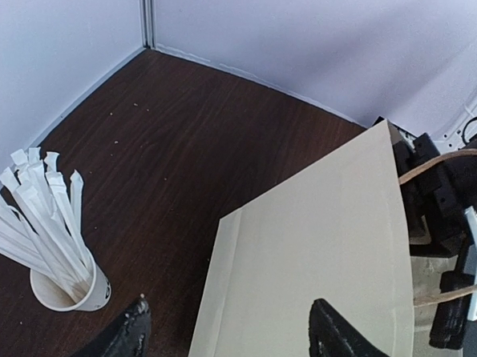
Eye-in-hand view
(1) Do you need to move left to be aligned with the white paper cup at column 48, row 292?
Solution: yep
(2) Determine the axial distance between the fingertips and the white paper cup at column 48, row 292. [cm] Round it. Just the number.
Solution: 11
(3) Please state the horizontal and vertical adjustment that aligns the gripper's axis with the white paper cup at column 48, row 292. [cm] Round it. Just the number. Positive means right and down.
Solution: (-22, 15)
